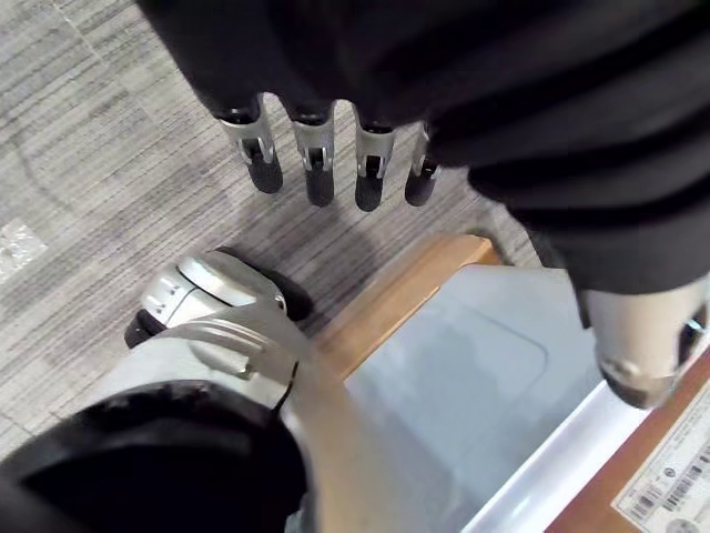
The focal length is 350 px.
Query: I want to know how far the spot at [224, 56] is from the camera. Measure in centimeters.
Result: about 7.4 cm
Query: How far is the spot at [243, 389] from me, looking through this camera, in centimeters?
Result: about 14.0 cm
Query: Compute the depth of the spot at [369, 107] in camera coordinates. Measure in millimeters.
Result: about 70 mm
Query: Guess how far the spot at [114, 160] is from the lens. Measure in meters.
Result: about 0.515 m
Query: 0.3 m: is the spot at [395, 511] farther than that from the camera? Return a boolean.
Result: false
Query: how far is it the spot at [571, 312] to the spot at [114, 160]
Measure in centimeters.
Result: about 62.5 cm
